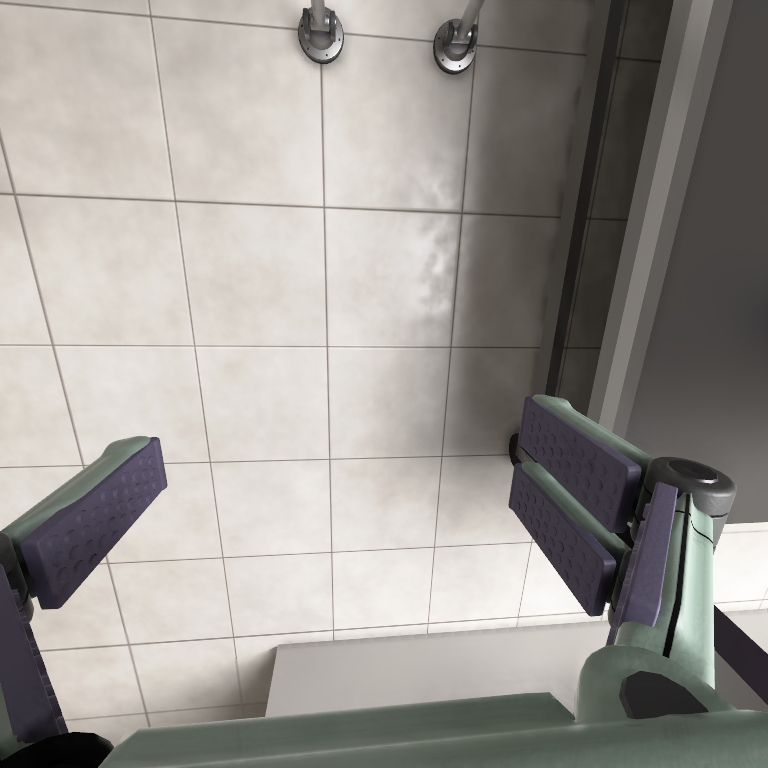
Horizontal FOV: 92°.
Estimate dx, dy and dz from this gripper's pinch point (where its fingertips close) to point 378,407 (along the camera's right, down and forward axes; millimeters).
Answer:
(-4, 44, 961)

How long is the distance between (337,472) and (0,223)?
3.380 feet

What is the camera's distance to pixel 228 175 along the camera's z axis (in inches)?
34.27

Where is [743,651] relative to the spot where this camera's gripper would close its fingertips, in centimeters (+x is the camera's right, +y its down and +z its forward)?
(51.6, 34.9, 38.7)

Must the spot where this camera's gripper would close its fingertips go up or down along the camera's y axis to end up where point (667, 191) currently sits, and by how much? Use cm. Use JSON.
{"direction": "up", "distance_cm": 33.6}

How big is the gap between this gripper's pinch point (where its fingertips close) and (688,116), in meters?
0.78

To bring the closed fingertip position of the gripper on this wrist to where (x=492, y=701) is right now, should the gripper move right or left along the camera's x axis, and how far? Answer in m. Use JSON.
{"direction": "right", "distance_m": 0.024}

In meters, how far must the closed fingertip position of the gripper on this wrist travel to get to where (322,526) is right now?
1.17

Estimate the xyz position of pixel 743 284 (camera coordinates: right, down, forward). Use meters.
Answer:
(0.680, -0.188, 0.695)

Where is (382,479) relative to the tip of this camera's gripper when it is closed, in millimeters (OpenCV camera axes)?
(8, 277, 1037)

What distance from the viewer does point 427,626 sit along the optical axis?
54.21 inches

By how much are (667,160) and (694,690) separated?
31.59 inches

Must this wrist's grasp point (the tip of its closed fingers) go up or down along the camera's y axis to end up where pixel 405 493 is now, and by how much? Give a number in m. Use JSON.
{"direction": "down", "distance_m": 0.329}

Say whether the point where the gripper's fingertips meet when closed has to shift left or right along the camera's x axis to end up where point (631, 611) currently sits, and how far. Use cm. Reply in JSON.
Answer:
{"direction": "right", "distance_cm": 4.6}

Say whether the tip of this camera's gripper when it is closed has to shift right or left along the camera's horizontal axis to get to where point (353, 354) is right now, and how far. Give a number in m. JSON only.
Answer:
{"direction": "left", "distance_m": 0.073}

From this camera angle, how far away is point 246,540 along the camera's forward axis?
1.19 meters

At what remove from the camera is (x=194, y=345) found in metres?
0.98

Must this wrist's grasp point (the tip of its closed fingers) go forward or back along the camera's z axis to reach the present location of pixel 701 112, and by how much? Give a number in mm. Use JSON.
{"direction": "forward", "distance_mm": 433}

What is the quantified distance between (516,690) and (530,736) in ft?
5.20

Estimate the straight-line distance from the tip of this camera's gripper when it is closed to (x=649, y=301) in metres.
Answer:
0.72
